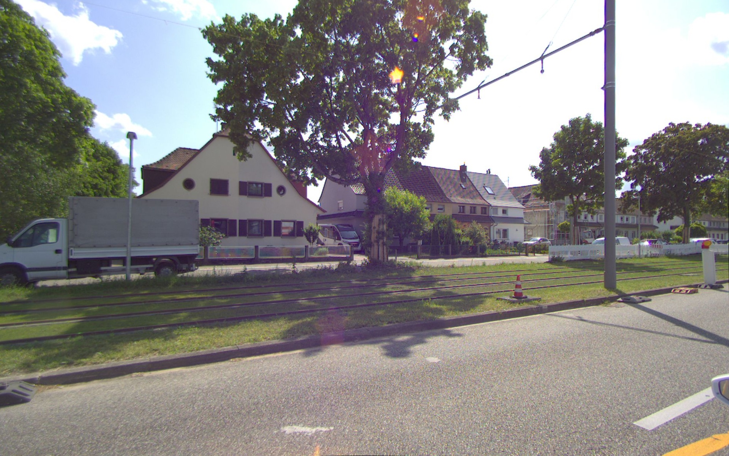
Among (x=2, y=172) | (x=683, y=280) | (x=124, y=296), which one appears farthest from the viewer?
(x=2, y=172)

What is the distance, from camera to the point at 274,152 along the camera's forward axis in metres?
17.0

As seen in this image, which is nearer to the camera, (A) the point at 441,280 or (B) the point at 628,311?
(B) the point at 628,311

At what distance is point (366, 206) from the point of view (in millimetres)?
18240

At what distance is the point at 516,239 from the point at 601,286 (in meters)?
32.8

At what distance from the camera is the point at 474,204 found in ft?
152

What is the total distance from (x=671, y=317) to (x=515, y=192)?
184 ft

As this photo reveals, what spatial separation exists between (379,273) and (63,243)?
10.5 meters

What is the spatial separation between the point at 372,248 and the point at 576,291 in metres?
9.72

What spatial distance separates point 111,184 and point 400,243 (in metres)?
30.4

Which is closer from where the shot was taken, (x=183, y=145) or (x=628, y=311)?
(x=628, y=311)

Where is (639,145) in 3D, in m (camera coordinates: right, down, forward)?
(27.02, -8.14, 37.08)

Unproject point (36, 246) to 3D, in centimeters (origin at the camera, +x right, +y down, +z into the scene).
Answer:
(-1004, 46, 1135)

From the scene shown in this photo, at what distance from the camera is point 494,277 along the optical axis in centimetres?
1357

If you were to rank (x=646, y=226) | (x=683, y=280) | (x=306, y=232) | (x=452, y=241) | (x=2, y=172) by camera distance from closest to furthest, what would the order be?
(x=683, y=280)
(x=2, y=172)
(x=306, y=232)
(x=452, y=241)
(x=646, y=226)

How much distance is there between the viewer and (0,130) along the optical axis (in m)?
10.5

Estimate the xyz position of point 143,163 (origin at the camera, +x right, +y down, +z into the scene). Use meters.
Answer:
(-15.57, -4.48, 26.03)

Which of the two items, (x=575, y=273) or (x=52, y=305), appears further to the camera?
(x=575, y=273)

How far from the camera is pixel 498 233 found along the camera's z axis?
48.4m

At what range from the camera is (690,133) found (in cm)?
3237

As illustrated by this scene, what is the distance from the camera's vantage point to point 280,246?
91.5 ft

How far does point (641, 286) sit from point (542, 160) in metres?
18.1

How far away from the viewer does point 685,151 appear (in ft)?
115
